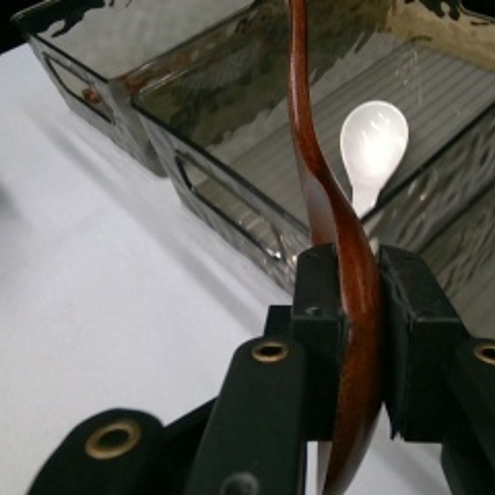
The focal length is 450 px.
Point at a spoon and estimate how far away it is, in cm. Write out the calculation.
Location: (374, 139)
Edges: (343, 158), (401, 158)
Size in the image = 401 - 343 = 58 px
Real size ≈ 3.5 cm
Distance from the camera = focal length × real size / size in the image = 450 × 3.5 / 58 = 27.2 cm
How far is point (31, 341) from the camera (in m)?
0.244
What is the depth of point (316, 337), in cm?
7.3
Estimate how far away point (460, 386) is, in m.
0.065
